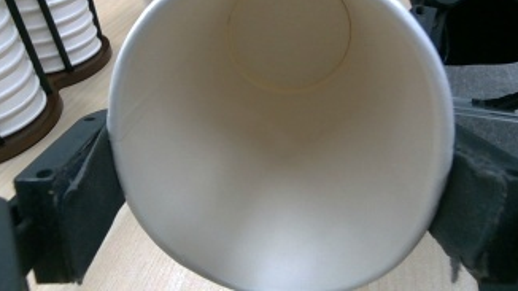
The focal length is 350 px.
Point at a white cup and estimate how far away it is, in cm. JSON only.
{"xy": [280, 124], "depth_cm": 13.1}
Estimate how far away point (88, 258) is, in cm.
7.1
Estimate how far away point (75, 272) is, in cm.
6.7
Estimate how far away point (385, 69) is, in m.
0.082
